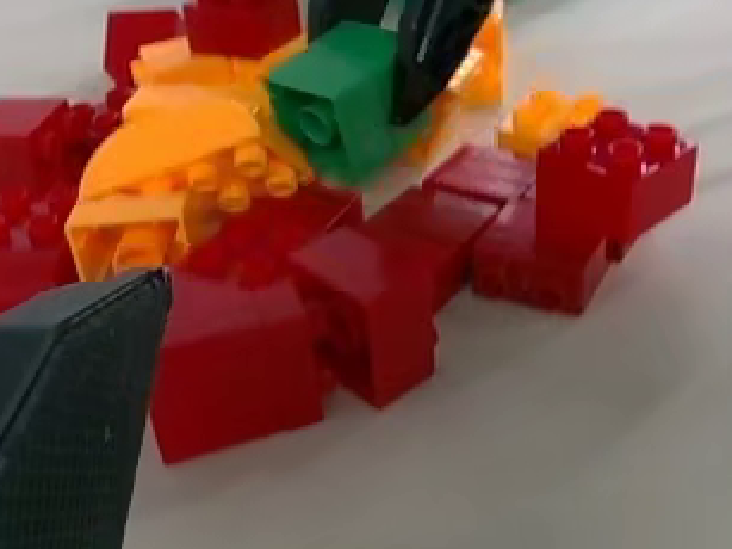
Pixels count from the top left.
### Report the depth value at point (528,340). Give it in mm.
Around 246 millimetres.

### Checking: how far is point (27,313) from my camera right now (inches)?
Around 3.2 inches.

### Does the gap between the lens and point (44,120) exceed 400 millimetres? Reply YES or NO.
NO

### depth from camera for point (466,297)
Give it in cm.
About 26.3 centimetres from the camera.

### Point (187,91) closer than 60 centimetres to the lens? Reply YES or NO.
YES

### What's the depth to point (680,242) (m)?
0.278 metres.

